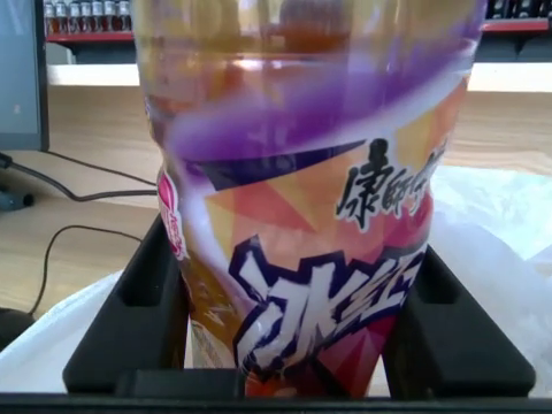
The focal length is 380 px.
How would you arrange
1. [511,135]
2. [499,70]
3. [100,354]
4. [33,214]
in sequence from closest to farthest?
[100,354]
[499,70]
[511,135]
[33,214]

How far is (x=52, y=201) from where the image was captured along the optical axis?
49.5 centimetres

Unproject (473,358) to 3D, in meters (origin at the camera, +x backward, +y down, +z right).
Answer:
(-0.069, 0.027, 0.035)

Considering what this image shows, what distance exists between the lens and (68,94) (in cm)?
43.3

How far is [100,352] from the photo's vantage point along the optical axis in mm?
64

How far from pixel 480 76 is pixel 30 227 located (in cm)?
46.9

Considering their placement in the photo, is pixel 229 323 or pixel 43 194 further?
pixel 43 194

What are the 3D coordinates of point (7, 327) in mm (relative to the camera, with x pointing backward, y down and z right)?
(-221, 75, -167)

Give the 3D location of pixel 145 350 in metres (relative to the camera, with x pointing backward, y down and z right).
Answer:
(-0.066, 0.026, -0.024)

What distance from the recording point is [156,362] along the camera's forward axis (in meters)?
0.065

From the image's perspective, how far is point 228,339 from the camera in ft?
0.264

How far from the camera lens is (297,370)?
82 millimetres

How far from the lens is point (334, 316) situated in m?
0.075

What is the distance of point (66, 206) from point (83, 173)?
5.0 cm

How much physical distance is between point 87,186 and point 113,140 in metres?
0.080

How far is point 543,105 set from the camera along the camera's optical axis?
35.4 centimetres

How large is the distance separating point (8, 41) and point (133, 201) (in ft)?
0.714

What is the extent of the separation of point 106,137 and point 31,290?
0.719ft

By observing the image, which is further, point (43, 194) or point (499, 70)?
point (43, 194)

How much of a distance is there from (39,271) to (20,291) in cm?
3.3

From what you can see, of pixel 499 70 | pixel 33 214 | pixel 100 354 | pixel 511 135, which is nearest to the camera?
pixel 100 354

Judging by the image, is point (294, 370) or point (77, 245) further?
point (77, 245)

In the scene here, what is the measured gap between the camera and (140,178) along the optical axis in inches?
18.39
